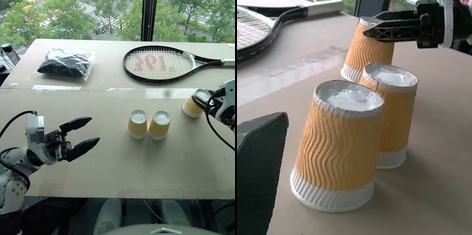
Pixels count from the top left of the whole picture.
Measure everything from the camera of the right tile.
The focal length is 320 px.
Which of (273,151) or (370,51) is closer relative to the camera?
(273,151)

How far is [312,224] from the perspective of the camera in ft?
0.799

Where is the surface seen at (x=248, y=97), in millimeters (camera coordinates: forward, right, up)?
(382, -125, 24)

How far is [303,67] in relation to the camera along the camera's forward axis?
1.595 ft

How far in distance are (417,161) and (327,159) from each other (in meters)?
0.130

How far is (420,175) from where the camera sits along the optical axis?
0.319 m

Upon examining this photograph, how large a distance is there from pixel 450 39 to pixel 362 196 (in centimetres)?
22.5

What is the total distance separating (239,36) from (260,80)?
0.454ft

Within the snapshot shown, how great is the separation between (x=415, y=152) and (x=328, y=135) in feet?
0.476

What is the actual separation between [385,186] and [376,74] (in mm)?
104

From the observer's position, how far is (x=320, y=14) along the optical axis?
791 millimetres

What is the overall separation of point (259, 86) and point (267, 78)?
0.025 m

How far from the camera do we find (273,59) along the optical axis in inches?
19.34

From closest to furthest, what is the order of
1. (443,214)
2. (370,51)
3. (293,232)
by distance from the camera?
(293,232)
(443,214)
(370,51)

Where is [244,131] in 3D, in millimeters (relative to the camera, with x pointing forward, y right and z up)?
(78, -26, -3)

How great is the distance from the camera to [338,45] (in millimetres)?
612

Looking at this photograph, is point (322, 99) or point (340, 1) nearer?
point (322, 99)

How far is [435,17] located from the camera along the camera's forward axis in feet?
1.230

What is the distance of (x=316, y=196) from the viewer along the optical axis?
0.254 meters

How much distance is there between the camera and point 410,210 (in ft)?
0.904

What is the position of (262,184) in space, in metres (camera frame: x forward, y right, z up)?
(0.081, -0.023, -0.017)

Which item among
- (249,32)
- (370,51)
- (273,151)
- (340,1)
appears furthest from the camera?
(340,1)

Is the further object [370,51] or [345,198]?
[370,51]
